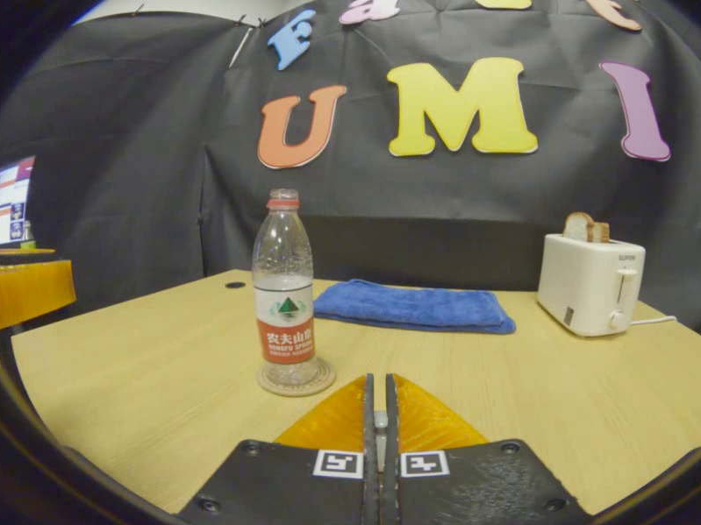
Between the point at (472, 76) and the point at (160, 166), the greater distance from the camera belongs to the point at (160, 166).
Of the point at (404, 249) and the point at (218, 174), the one with the larger depth is the point at (218, 174).
Looking through the camera, the point at (440, 234) is about 61 cm away.
Of the point at (482, 161) and the point at (335, 244), the more distant from the viewpoint is the point at (335, 244).
From the point at (218, 174) to the point at (472, 76) it is 82 cm.
The vector from the point at (440, 234) to the point at (482, 161) has a length of 21 cm.
Measured point to point, the point at (160, 166) and the point at (335, 244) are 77 cm apart.
